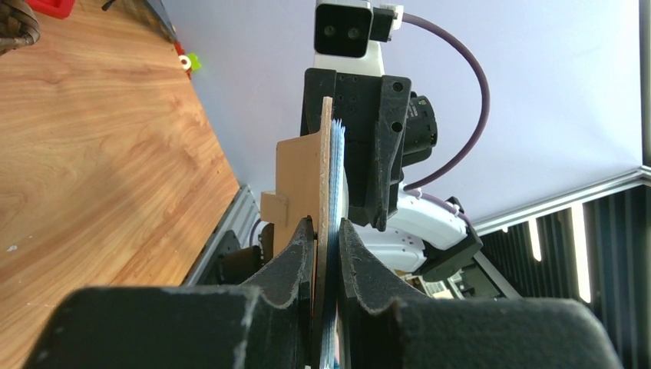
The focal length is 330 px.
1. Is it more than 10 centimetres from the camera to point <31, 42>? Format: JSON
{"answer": true}
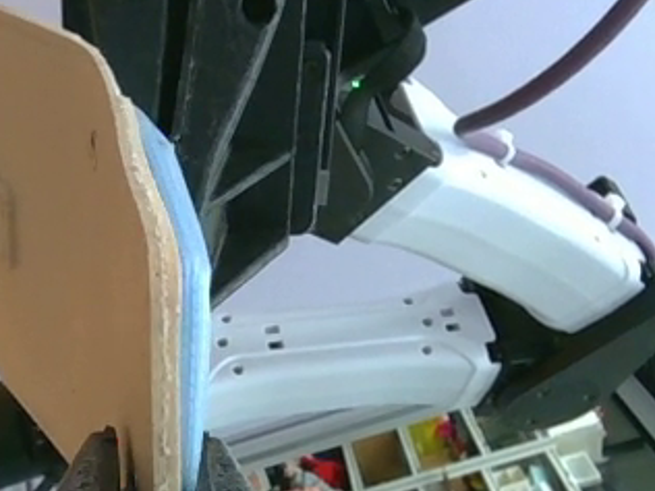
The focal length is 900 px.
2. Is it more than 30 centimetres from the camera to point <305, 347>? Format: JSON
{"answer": true}
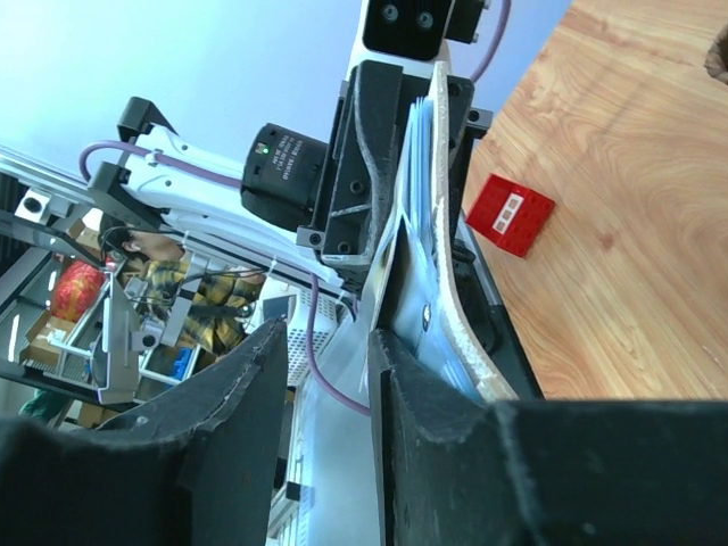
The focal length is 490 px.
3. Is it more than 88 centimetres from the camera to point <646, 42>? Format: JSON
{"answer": false}
